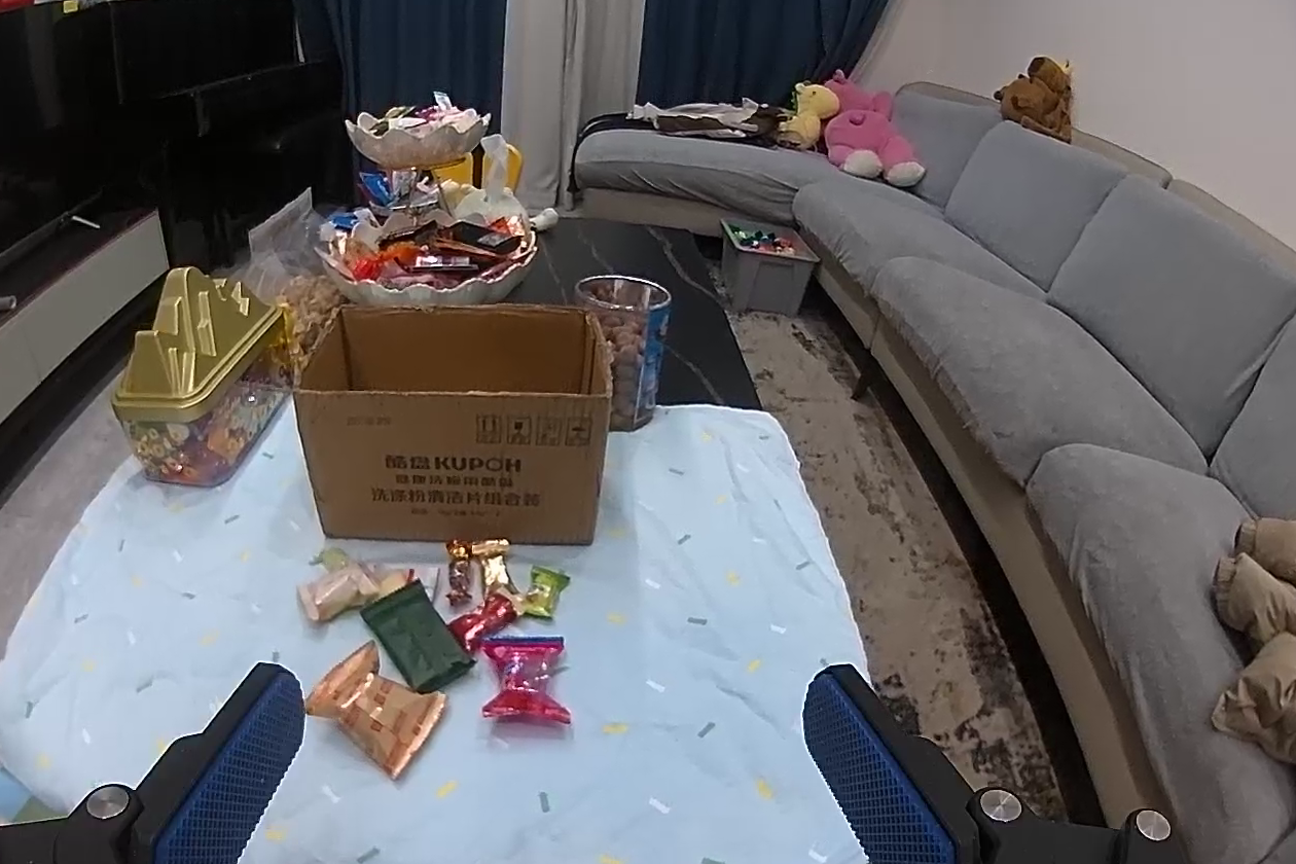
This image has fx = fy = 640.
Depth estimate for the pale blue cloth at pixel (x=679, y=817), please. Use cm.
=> approx. 35.1 cm
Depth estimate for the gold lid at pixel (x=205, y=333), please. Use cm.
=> approx. 53.7 cm
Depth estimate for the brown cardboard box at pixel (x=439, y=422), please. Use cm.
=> approx. 44.4 cm
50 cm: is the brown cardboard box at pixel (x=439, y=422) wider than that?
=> no
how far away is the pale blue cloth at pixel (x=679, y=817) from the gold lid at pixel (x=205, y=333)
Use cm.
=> approx. 57.6 cm
